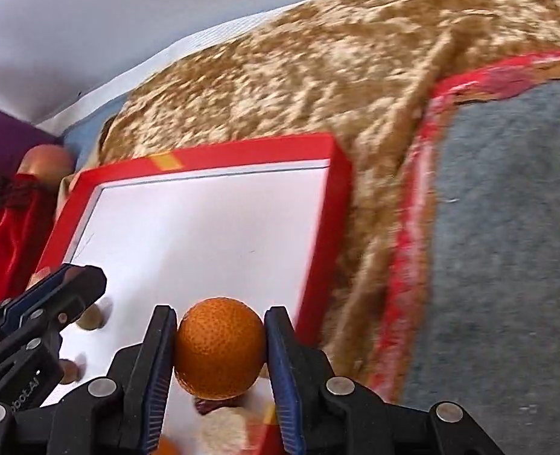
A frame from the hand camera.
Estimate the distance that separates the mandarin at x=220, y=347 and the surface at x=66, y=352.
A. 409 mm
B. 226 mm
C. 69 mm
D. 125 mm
B
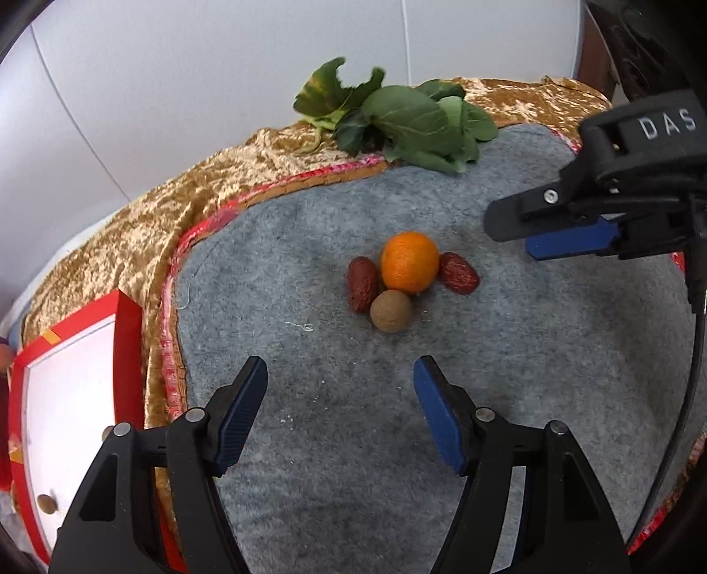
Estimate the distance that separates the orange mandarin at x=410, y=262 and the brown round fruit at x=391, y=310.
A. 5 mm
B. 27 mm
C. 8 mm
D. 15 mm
B
